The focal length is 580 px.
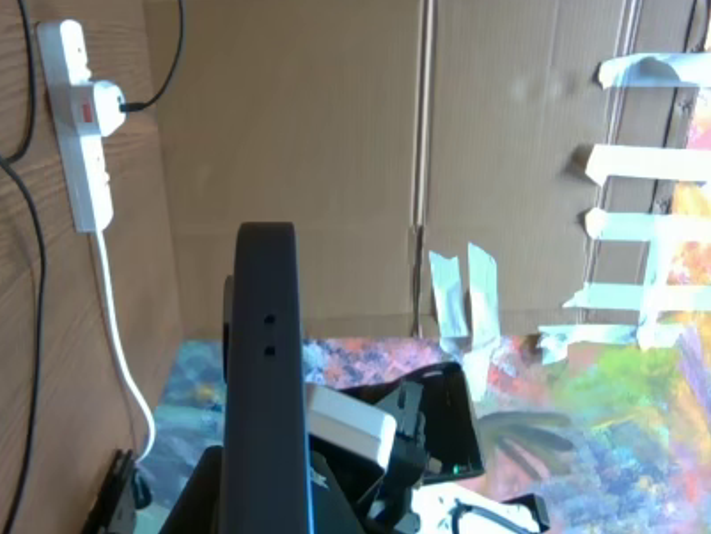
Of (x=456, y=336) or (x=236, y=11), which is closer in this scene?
(x=236, y=11)

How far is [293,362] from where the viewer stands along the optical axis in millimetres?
86

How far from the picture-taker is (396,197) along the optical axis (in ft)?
3.31

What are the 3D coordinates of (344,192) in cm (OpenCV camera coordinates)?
(-2.2, -12.7, 99.7)

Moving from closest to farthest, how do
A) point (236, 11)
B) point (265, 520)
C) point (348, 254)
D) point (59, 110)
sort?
point (265, 520), point (59, 110), point (236, 11), point (348, 254)

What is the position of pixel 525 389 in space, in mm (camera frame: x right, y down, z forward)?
(326, 239, 1180)

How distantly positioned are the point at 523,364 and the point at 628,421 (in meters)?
0.26

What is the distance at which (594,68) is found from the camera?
0.96 meters

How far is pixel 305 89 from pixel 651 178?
0.59m

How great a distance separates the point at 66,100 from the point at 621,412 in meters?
1.15

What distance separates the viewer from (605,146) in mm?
1006

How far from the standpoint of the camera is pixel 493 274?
3.536 ft

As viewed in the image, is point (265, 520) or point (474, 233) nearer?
point (265, 520)

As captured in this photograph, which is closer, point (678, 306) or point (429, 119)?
point (429, 119)

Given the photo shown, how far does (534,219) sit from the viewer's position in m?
1.04

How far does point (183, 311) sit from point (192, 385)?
17.0 centimetres

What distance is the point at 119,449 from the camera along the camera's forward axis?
68.0 centimetres

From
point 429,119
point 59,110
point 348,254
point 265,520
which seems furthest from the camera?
point 348,254

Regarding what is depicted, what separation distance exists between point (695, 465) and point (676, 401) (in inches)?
6.85

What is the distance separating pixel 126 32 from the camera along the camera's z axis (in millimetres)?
766

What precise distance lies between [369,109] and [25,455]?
2.346 feet

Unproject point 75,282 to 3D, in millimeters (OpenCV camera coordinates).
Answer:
(-289, 16, 562)

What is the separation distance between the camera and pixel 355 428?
0.23m
